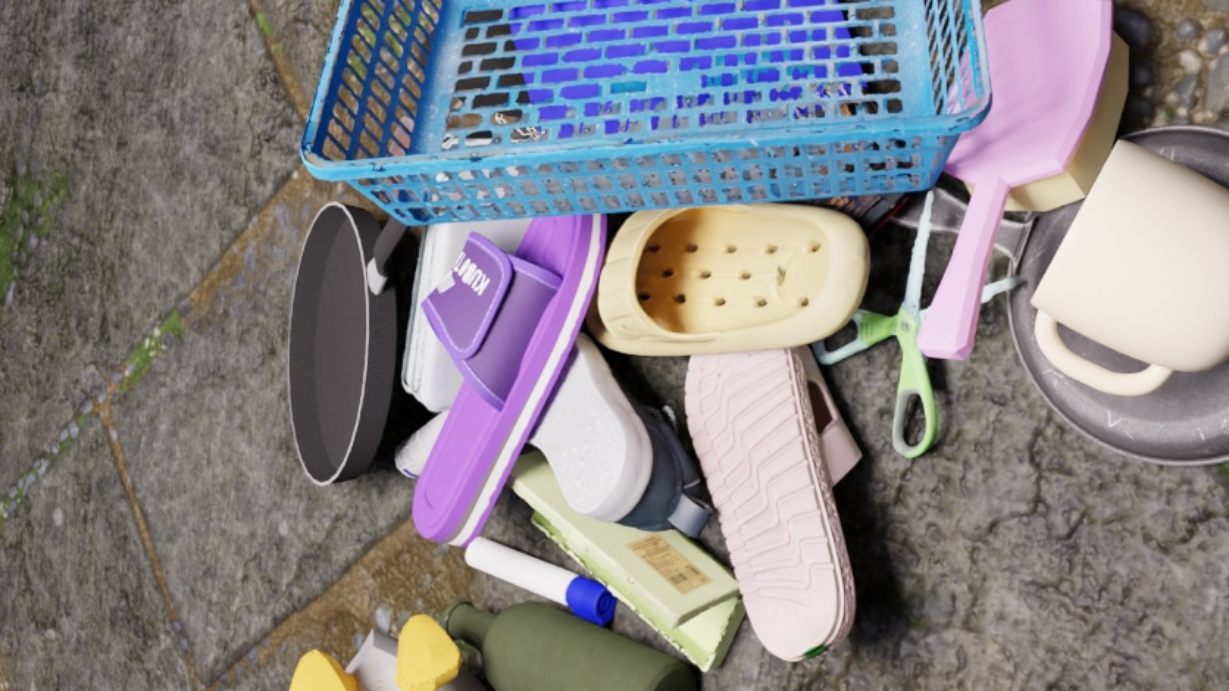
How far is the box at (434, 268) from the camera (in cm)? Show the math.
Edges: (509, 218), (427, 409)
Actual size across the view ~ 15.3 cm
Apparent size = sqrt((509 - 427)**2 + (409 - 218)**2) = 208 px
Focal length ~ 1350 px
Distance = focal length * actual size / apparent size = 1350 * 15.3 / 208 = 99.3 cm
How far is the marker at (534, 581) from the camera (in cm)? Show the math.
Edges: (468, 544), (615, 611)
Actual size across the view ~ 12.1 cm
Apparent size = sqrt((615 - 468)**2 + (611 - 544)**2) = 162 px
Distance = focal length * actual size / apparent size = 1350 * 12.1 / 162 = 100.8 cm
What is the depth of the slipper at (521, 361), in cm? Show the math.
Edges: (538, 217), (422, 538)
Actual size across the view ~ 23.5 cm
Apparent size = sqrt((538 - 422)**2 + (538 - 217)**2) = 341 px
Distance = focal length * actual size / apparent size = 1350 * 23.5 / 341 = 93.0 cm
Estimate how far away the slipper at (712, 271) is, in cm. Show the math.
Edges: (599, 278), (868, 278)
Actual size across the view ~ 17.3 cm
Apparent size = 868 - 599 = 269 px
Distance = focal length * actual size / apparent size = 1350 * 17.3 / 269 = 86.8 cm
